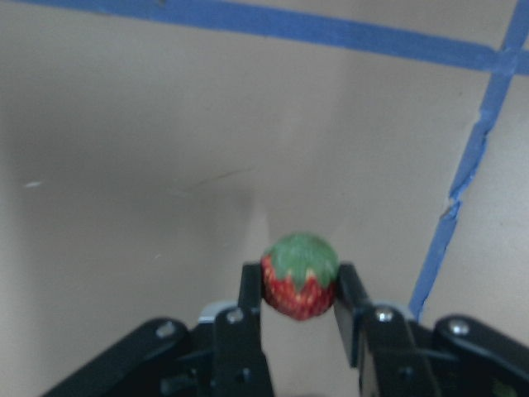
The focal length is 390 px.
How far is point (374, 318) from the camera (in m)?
0.112
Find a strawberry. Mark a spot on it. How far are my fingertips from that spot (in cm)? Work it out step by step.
Where the fingertips would meet: at (299, 291), depth ≈ 15.9 cm
Strawberry: at (299, 275), depth ≈ 13.9 cm
Ahead = object depth − fingertip depth = 13.9 − 15.9 = -2.0 cm
Right of the fingertips ≈ -0.1 cm
Down from the fingertips ≈ -1.0 cm
Total distance = √(ahead² + right² + down²) = √((-2.0)² + (-0.1)² + (-1.0)²) = 2.2 cm
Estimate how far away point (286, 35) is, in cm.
14.5
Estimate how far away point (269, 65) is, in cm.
14.9
